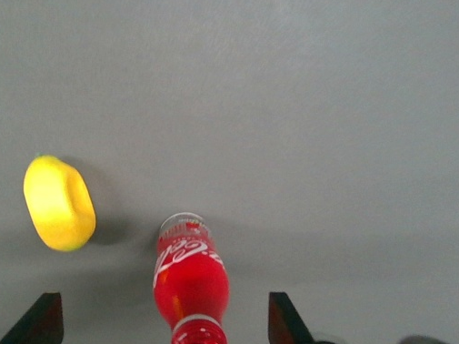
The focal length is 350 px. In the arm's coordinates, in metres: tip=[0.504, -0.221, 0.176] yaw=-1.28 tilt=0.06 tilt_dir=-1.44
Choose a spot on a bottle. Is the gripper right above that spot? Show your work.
Bottle: pixel (191, 288)
Where the gripper would land: (162, 210)
Offset right in the image ~ 0.016 m
Offset up in the image ~ -0.015 m
Image right, in the arm's axes = (cos(yaw), sin(yaw)) = (cos(-1.28), sin(-1.28)) = (0.287, -0.958)
Image up, in the arm's axes = (-sin(yaw), cos(yaw)) = (0.958, 0.287)
Move = offset right * image right + offset up * image up = 0.016 * (0.287, -0.958) + (-0.015) * (0.958, 0.287) = (-0.010, -0.020) m
Goal = tip + move = (0.504, -0.221) + (-0.010, -0.020) = (0.494, -0.241) m
Length of the move = sqrt((-0.010)**2 + (-0.020)**2) = 0.022 m
Lined up (within 0.02 m)? 0.022 >= 0.02, so no
